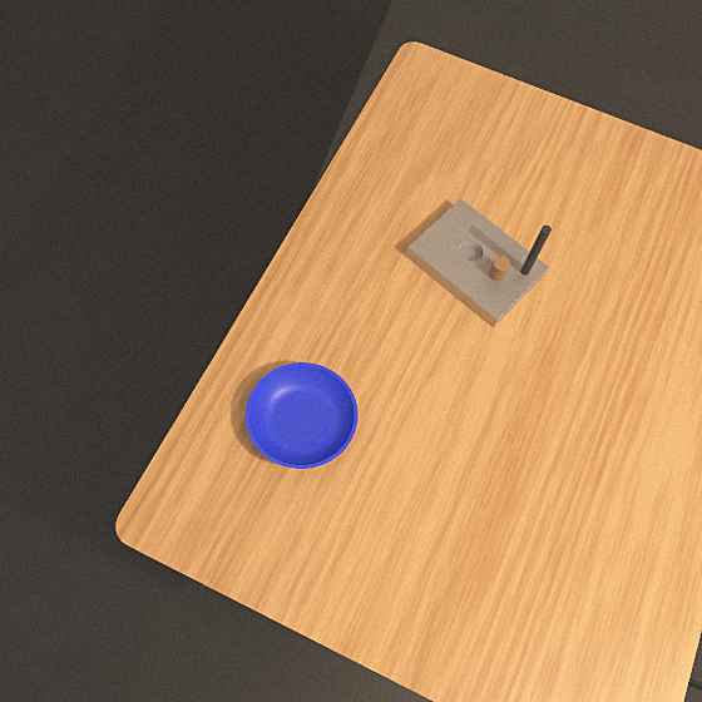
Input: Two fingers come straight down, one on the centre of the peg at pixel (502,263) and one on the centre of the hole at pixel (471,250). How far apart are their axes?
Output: ~33 millimeters.
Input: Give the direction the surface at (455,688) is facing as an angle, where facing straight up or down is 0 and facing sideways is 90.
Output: ~0°.
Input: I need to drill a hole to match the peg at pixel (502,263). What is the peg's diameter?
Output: ~15 millimeters.
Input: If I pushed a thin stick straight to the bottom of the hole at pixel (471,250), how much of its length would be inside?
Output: ~9 millimeters.
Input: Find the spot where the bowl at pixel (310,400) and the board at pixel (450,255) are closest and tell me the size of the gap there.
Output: ~136 millimeters.
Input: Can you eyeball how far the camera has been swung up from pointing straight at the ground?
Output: ~24°.
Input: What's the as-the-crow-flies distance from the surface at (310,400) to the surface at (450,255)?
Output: ~186 millimeters.
